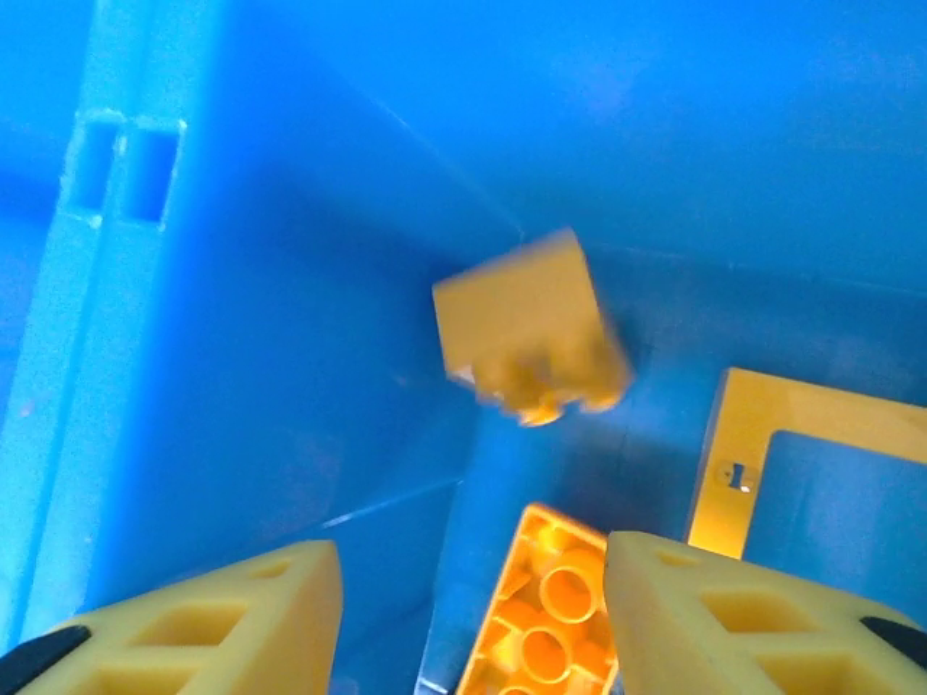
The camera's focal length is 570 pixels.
What forward distance along the gripper's pointing direction separates the fingertips from the blurred yellow-orange brick seen at 529,333?
The fingertips would draw level with the blurred yellow-orange brick seen at 529,333 after a forward move of 4.0 cm.
In the wrist-mounted camera's frame, is an up or a down shift needed to point at the blurred yellow-orange brick seen at 529,333?
To be aimed dead at the blurred yellow-orange brick seen at 529,333, I should move in my camera view up.
On which side, left or right, of the fingers is the blurred yellow-orange brick seen at 529,333?
To reach the blurred yellow-orange brick seen at 529,333, the hand has to go right.
